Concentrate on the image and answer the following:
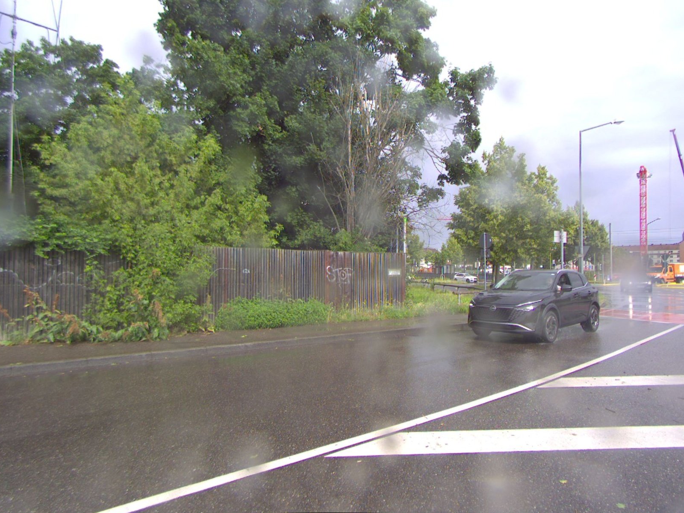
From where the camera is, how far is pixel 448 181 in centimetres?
2148

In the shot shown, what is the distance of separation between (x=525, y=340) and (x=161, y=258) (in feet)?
27.5

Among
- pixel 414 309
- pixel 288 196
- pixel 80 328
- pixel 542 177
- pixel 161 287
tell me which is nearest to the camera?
pixel 80 328

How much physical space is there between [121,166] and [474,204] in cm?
3202

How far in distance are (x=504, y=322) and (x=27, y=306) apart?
10364 millimetres

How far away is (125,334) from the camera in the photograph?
8.54 metres

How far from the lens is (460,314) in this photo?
1539 cm

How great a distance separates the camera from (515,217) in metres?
30.9

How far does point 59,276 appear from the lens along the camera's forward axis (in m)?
8.85

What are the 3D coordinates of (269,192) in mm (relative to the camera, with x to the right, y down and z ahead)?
(-2873, -2426, 16588)

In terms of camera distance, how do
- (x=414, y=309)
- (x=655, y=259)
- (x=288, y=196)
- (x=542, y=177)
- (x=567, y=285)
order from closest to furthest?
(x=567, y=285), (x=414, y=309), (x=288, y=196), (x=542, y=177), (x=655, y=259)

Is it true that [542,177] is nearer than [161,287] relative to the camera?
No

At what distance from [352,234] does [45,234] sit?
28.7ft

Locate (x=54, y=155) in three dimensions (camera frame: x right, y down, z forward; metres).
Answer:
(-7.38, -2.49, 10.68)

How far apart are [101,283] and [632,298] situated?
37.0 metres

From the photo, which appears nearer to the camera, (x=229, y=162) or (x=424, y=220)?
(x=229, y=162)

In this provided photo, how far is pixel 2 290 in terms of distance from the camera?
8.29 meters

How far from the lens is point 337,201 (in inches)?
600

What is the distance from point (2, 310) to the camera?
315 inches

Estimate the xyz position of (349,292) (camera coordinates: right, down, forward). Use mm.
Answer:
(218, 1099, 13373)

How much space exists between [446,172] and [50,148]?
16874 mm

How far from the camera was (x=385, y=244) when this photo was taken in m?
16.6

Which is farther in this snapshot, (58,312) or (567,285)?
(567,285)
